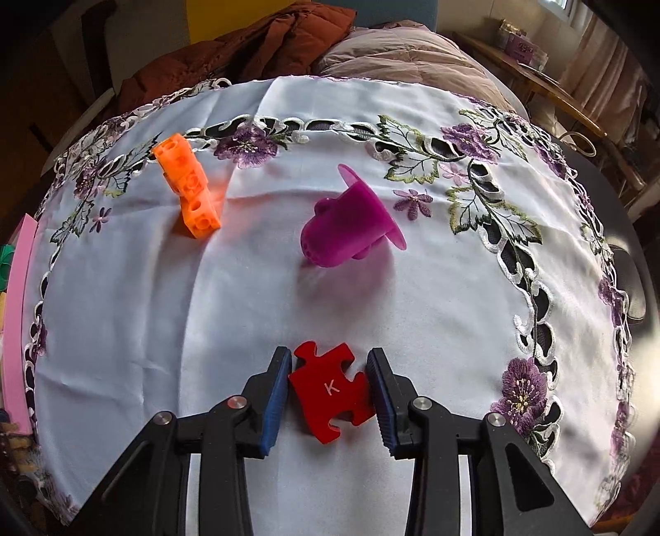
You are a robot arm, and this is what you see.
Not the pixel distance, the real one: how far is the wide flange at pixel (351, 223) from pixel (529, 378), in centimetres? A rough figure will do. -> 15
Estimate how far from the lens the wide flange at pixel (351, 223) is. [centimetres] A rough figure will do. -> 12
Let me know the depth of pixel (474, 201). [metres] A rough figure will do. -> 0.16
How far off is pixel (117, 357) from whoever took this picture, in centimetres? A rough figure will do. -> 12
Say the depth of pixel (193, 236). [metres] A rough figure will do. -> 0.15
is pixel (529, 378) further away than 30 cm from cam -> no
